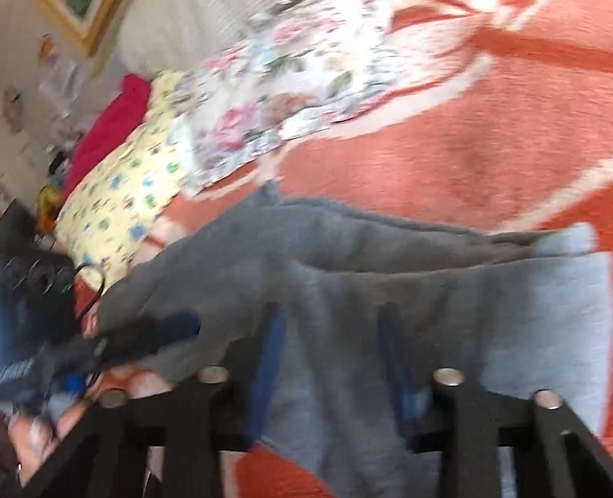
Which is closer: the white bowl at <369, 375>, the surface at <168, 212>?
not in view
Depth to the surface at <201, 170>, please. In cm, please. Just the number.
63.0
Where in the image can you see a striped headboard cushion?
striped headboard cushion not found
Distance of the floral pillow at <305, 68> from the lens (cm)? Just the number.
43.2
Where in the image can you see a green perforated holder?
no green perforated holder in view
What depth would a depth sensor at the camera report for the surface at <400, 182> (cm)? Just the number.
29.7
